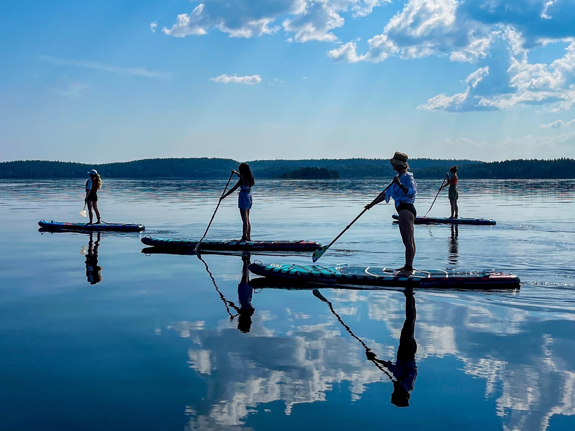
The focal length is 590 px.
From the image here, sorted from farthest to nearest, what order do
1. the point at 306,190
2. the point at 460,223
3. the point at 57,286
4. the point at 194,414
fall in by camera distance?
the point at 306,190 → the point at 460,223 → the point at 57,286 → the point at 194,414

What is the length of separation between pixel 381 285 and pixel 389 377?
5.01m

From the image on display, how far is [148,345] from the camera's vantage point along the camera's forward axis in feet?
25.0

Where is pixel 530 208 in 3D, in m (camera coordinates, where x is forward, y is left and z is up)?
(35.94, -14.88, 0.41)

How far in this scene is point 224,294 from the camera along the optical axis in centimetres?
1082

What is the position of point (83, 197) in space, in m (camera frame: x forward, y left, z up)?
(53.62, 18.37, 1.65)

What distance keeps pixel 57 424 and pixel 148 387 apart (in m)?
1.03

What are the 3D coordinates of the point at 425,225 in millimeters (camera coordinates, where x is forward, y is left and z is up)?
(26309, -6162, -431)

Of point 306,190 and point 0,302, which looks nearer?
point 0,302

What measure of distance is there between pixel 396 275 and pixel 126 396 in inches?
260

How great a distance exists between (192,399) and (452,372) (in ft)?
9.21

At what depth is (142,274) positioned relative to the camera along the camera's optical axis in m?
13.0

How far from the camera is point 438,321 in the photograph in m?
8.68

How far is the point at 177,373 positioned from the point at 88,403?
106 centimetres

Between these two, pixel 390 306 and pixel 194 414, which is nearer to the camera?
pixel 194 414

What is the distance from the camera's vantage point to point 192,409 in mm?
5543

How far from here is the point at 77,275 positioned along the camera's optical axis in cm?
1290

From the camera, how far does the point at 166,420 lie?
5323 millimetres

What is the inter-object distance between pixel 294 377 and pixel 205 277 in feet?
21.4

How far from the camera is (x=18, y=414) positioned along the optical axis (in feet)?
18.0

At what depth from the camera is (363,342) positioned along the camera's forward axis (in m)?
7.70

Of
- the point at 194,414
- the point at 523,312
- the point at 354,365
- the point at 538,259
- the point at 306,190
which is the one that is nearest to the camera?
the point at 194,414
